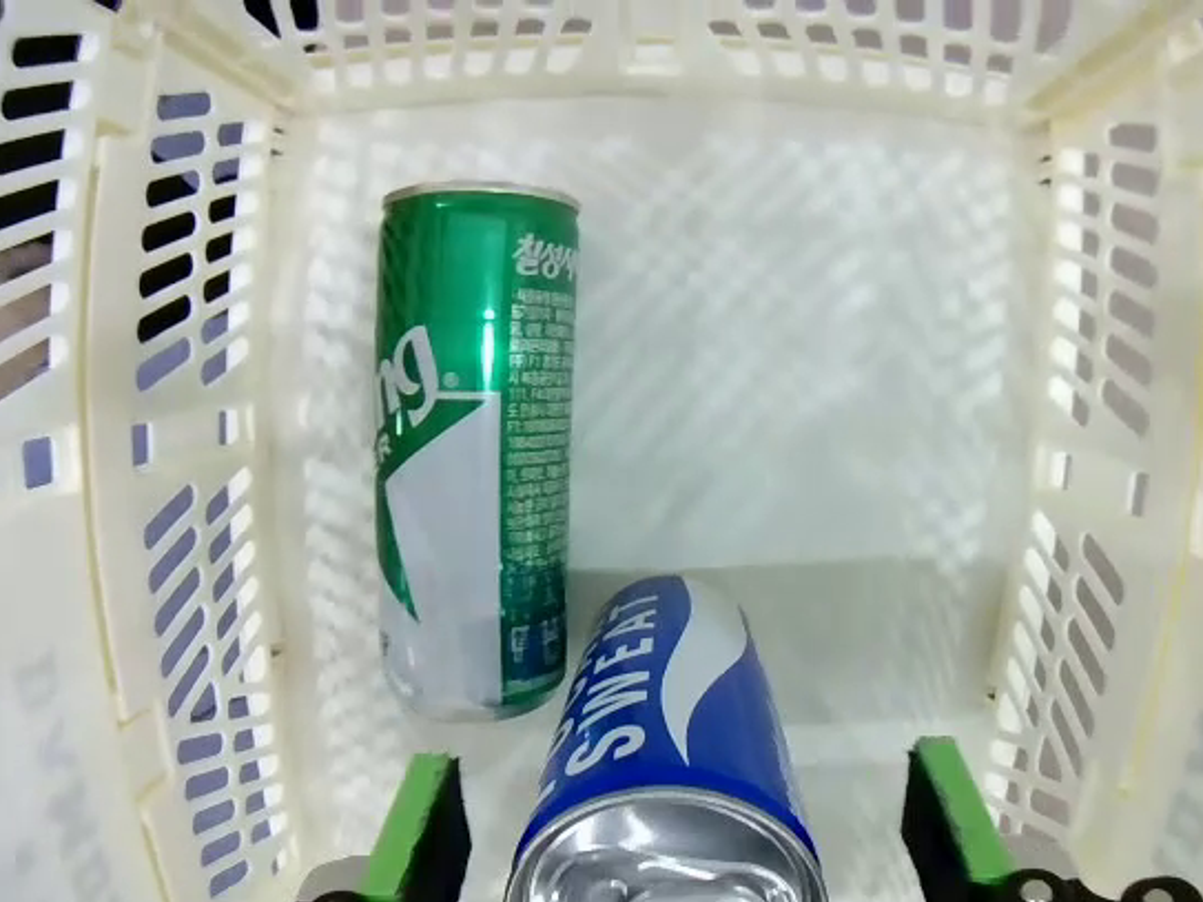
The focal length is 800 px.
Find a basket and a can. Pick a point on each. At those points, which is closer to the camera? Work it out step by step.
Basket: at (986, 342), depth ≈ 22.4 cm
Can: at (479, 264), depth ≈ 17.4 cm
Depths: 17.4 < 22.4
Closer to the camera: can
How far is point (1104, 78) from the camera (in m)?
0.159
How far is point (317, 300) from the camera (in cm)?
22.1
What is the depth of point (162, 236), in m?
0.157
